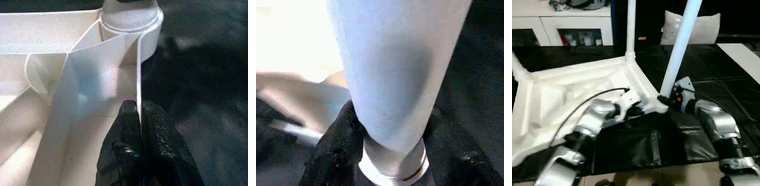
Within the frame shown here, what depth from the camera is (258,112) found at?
7.49 inches

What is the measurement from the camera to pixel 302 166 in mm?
148

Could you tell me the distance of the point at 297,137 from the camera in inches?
6.55

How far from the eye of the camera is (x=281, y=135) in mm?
170

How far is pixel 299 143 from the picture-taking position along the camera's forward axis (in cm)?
16.2

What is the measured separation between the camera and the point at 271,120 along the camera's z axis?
182 millimetres
